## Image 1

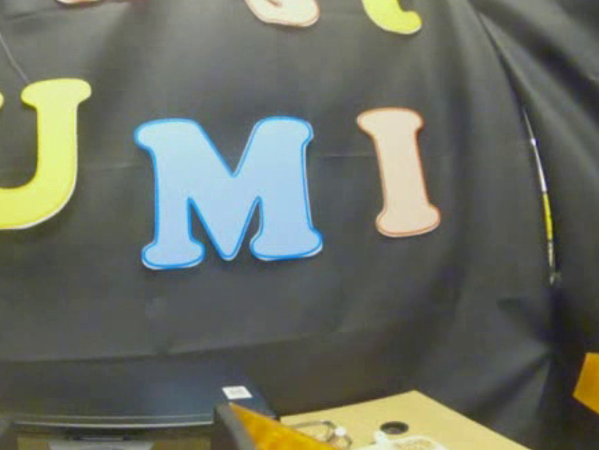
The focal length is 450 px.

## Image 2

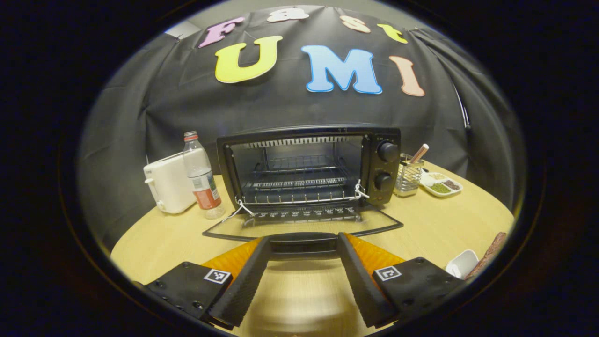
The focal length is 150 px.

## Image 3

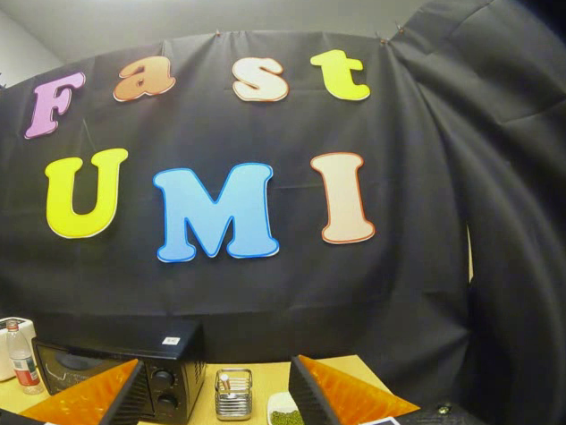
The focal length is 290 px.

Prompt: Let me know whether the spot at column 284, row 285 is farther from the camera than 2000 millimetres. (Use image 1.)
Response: No.

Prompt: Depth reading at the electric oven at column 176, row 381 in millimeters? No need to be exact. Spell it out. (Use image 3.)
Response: Three hundred sixty-six millimetres.

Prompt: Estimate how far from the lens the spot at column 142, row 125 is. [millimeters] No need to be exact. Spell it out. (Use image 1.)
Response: Eight hundred thirty-seven millimetres.

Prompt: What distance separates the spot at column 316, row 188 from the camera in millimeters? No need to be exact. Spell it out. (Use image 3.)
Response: Eight hundred fifteen millimetres.

